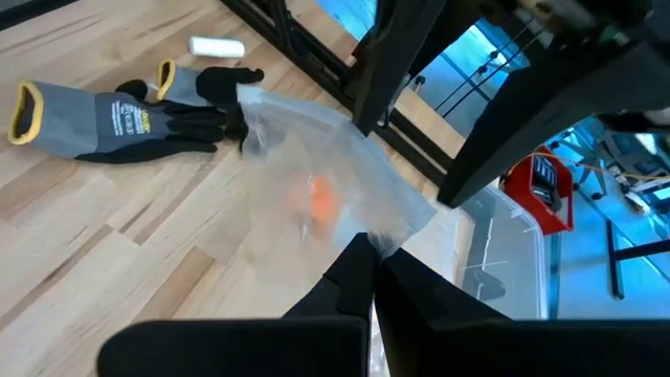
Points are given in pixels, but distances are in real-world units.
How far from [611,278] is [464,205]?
292.4cm

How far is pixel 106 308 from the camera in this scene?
0.33m

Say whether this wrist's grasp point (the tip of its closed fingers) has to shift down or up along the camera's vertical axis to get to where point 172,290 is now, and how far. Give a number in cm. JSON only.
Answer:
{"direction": "down", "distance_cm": 9.1}

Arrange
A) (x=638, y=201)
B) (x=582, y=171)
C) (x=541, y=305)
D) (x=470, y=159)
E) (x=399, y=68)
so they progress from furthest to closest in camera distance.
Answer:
(x=638, y=201), (x=582, y=171), (x=541, y=305), (x=470, y=159), (x=399, y=68)

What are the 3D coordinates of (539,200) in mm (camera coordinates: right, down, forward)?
(1296, 64, 2193)

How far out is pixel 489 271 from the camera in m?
0.61

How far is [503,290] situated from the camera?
55.6cm

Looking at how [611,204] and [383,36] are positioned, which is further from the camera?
[611,204]

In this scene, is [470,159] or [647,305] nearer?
[470,159]

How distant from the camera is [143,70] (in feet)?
1.48

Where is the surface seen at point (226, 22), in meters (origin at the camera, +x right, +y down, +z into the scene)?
(-0.190, -0.279, 0.559)

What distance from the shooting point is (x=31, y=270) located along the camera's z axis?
315 mm

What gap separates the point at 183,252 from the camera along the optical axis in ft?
1.28

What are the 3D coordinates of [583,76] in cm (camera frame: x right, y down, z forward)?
(7.9, -3.7, 11.0)

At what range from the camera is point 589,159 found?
3.06 meters

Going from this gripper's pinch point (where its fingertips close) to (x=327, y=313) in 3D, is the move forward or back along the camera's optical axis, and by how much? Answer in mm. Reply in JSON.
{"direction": "back", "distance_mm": 50}

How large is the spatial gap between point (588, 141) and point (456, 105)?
147.4 cm

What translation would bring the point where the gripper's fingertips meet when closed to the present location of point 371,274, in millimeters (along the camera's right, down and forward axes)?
(-4, 1, -31)

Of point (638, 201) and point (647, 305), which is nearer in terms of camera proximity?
point (647, 305)

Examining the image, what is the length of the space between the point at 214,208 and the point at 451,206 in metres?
0.36

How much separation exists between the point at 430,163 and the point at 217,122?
16.25 inches

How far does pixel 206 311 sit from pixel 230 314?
0.03 metres

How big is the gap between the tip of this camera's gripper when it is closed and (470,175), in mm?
47

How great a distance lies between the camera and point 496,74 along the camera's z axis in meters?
3.04

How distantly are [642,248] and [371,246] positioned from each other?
3692mm

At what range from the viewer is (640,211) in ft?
11.86

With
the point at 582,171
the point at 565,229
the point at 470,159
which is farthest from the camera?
the point at 582,171
